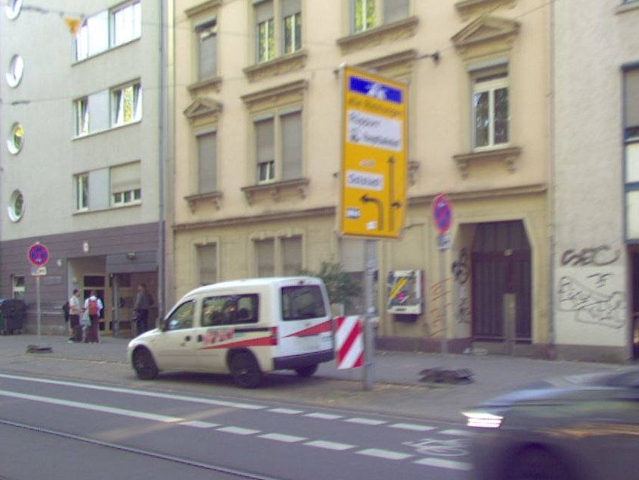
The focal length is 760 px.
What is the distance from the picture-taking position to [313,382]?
40.6 feet

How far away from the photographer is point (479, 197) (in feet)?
55.8

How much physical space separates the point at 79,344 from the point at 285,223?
7.43 metres

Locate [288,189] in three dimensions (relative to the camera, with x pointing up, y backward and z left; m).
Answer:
(1.35, -21.30, 0.84)

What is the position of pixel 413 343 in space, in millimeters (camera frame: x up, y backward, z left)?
(-2404, -17956, -2257)

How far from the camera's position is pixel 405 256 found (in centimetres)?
1836

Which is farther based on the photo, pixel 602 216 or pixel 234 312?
pixel 602 216

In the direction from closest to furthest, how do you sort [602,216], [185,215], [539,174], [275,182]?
1. [602,216]
2. [539,174]
3. [275,182]
4. [185,215]

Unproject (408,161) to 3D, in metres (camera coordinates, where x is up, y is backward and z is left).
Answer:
(1.21, -12.23, -1.45)

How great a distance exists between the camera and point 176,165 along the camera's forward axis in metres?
24.8

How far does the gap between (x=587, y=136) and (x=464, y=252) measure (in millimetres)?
3988

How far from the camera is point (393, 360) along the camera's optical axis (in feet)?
49.0

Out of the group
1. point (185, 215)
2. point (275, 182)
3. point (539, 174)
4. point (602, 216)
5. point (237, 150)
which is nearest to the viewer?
point (602, 216)

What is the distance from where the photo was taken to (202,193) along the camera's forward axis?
23.6 metres

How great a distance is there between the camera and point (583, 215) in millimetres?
15306

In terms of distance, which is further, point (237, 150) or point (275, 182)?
point (237, 150)

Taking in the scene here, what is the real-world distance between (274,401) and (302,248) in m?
10.3

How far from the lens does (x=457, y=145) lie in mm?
17524

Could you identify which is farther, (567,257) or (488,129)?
(488,129)

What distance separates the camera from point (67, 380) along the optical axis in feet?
45.5

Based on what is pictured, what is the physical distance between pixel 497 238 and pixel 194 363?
26.1ft

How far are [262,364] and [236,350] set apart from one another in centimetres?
80

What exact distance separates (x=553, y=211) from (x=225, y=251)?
34.9 feet
